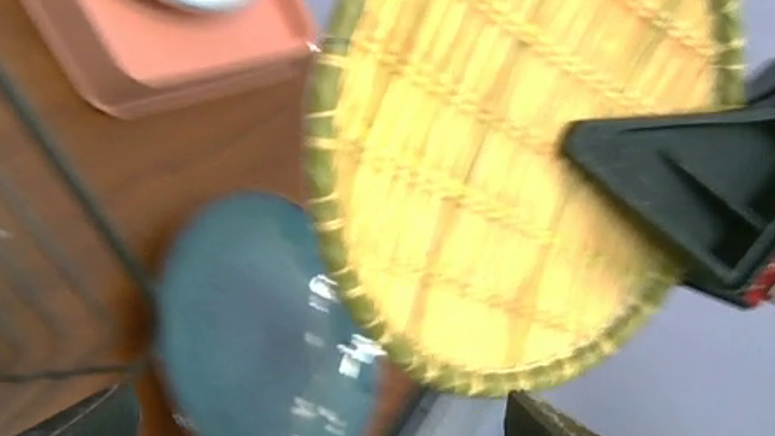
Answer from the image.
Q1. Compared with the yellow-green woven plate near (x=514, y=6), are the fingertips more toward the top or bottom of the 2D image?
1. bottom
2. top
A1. 1. bottom

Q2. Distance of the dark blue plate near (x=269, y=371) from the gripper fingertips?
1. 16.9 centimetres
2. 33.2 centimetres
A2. 2. 33.2 centimetres

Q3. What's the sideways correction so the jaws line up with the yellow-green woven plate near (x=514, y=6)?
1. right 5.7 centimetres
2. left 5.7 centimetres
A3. 1. right 5.7 centimetres

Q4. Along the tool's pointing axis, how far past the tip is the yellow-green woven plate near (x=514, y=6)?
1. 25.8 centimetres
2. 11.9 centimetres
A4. 2. 11.9 centimetres

